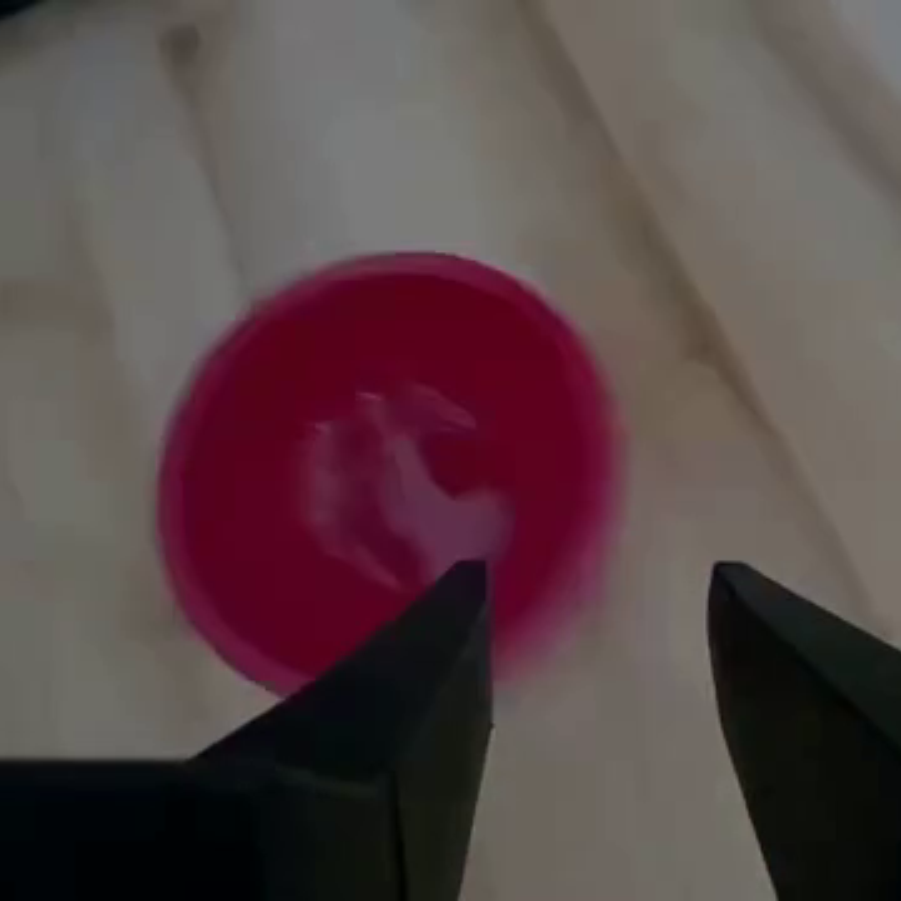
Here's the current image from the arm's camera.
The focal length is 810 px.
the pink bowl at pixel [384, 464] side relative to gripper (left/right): Left
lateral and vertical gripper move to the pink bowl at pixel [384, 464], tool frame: Left: 5.0 centimetres and down: 3.0 centimetres
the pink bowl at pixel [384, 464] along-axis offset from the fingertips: 12.3 centimetres
